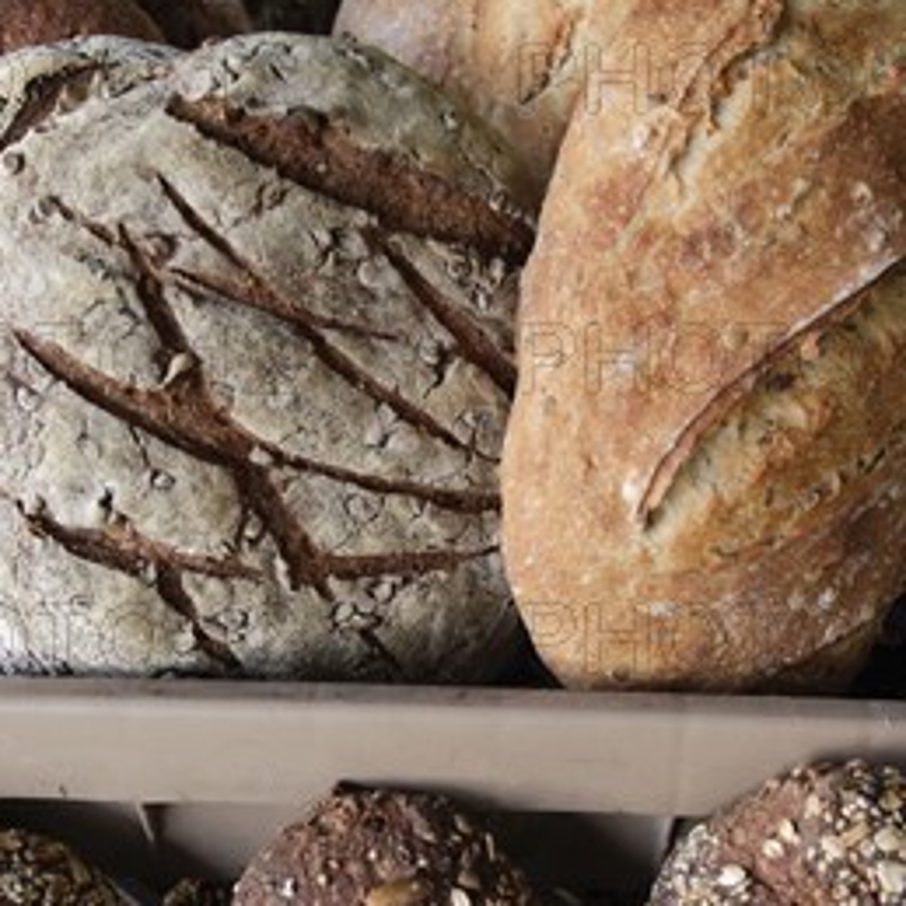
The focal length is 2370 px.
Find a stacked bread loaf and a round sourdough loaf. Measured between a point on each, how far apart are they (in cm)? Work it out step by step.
Stacked bread loaf: at (715, 250), depth ≈ 70.2 cm
Round sourdough loaf: at (229, 379), depth ≈ 74.6 cm
Difference across the image ≈ 15.2 cm
Depth difference = 74.6 − 70.2 = 4.4 cm
Straight-line distance = √(difference across the image² + depth difference²) = √(15.2² + 4.4²) = 15.8 cm
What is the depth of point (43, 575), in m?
0.752
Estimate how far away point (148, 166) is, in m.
0.756
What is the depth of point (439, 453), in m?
0.767
